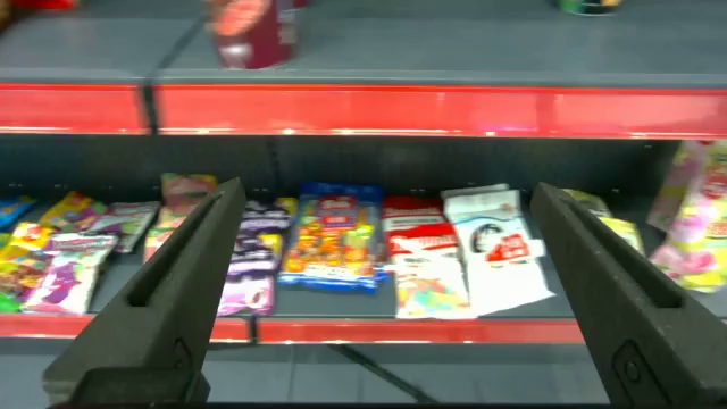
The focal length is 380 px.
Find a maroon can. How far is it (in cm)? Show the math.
Pixel: (253, 47)
Opposite edges: (215, 34), (283, 34)
Span in the image = 283 - 215 = 68 px
Actual span: about 5.4 cm
Distance = focal length * actual span / span in the image = 380 * 5.4 / 68 = 30.2 cm
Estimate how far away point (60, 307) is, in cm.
59.6
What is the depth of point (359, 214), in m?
0.711
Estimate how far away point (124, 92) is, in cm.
30.4
